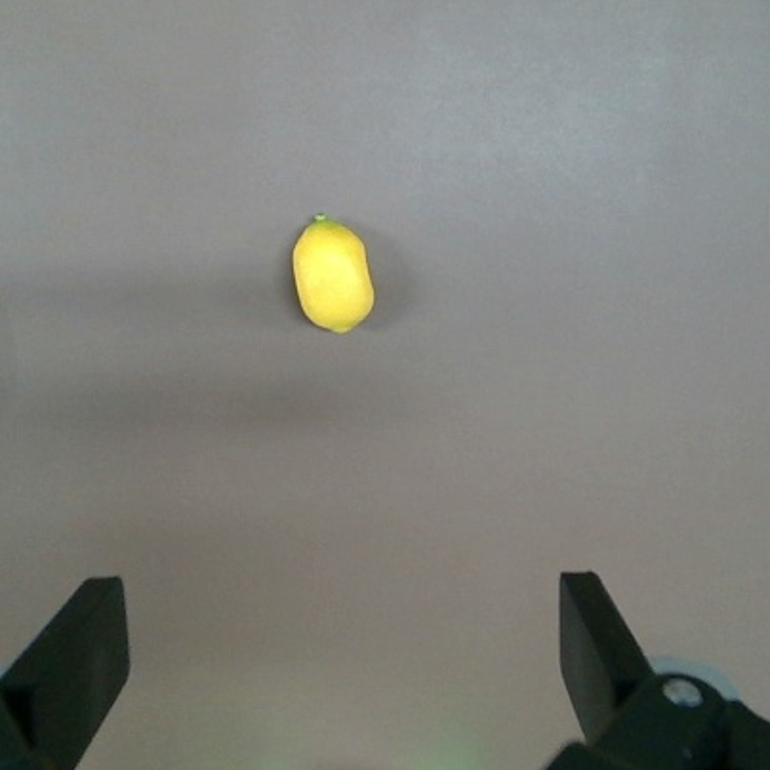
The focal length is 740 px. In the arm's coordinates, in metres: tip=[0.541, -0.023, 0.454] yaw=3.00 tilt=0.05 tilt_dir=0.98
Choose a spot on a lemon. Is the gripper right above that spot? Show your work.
Lemon: pixel (336, 292)
Where the gripper would land: (387, 297)
Gap right in the image ~ -0.037 m
Gap up in the image ~ 0.013 m
Image right, in the arm's axes = (cos(yaw), sin(yaw)) = (cos(3.00), sin(3.00)) = (-0.990, 0.141)
Image up, in the arm's axes = (-sin(yaw), cos(yaw)) = (-0.141, -0.990)
Move = gap right * image right + gap up * image up = -0.037 * (-0.990, 0.141) + 0.013 * (-0.141, -0.990) = (0.035, -0.018) m
New position = tip + move = (0.541, -0.023) + (0.035, -0.018) = (0.576, -0.041) m
Distance to move = sqrt(0.035**2 + (-0.018)**2) = 0.039 m
Lined up (within 0.02 m)? 0.039 >= 0.02, so no
